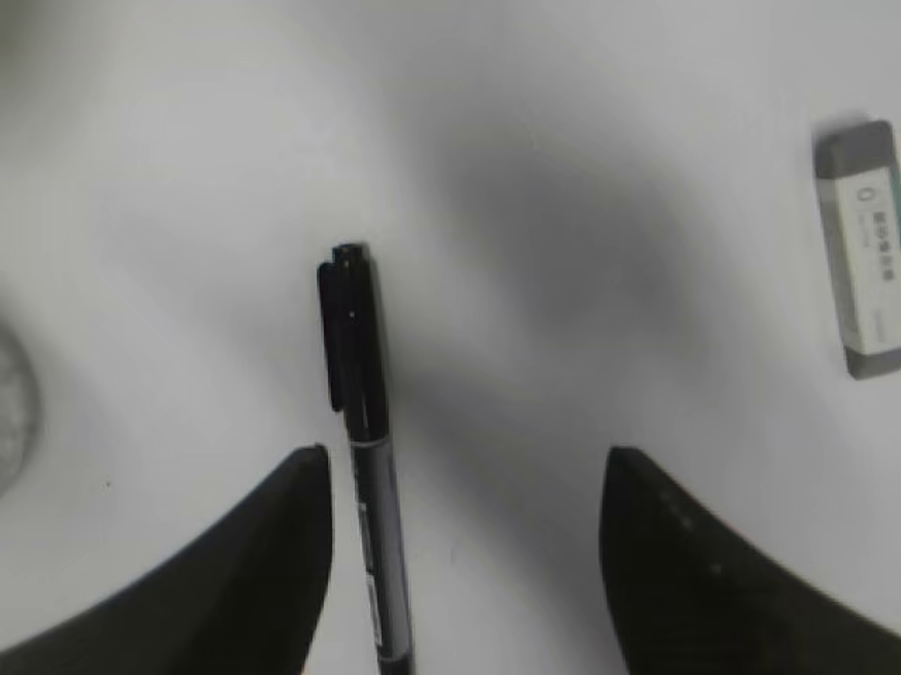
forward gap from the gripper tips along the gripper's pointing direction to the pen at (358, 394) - 0.057 m.
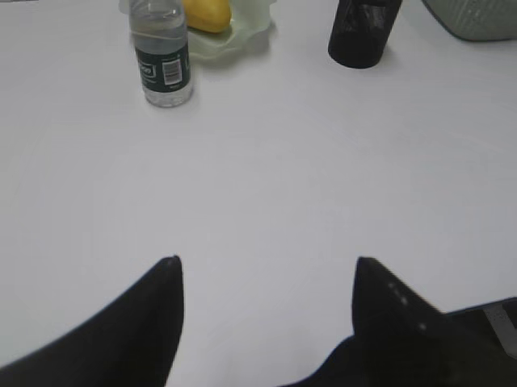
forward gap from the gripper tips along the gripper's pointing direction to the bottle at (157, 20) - 0.318 m.
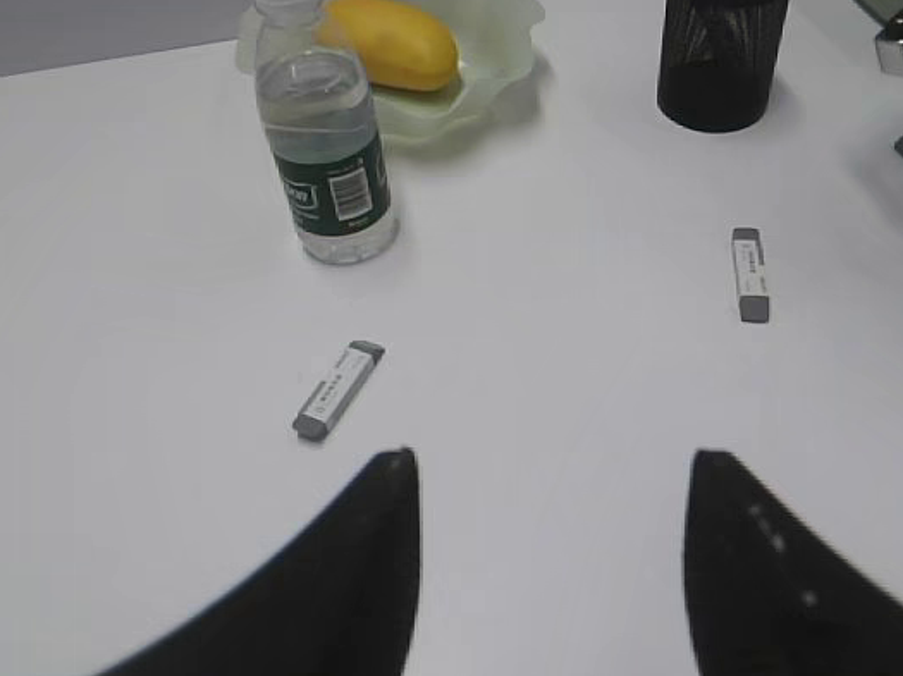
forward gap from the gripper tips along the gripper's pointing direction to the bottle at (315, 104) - 0.331 m.
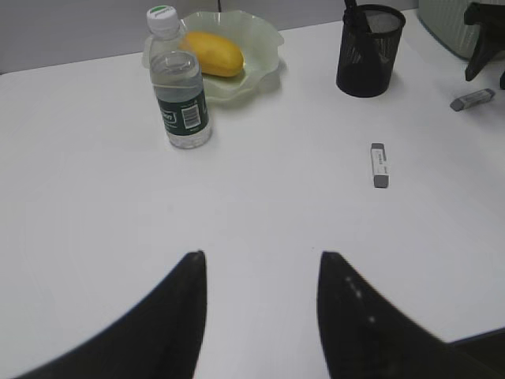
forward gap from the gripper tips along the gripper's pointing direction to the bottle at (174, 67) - 0.331 m.
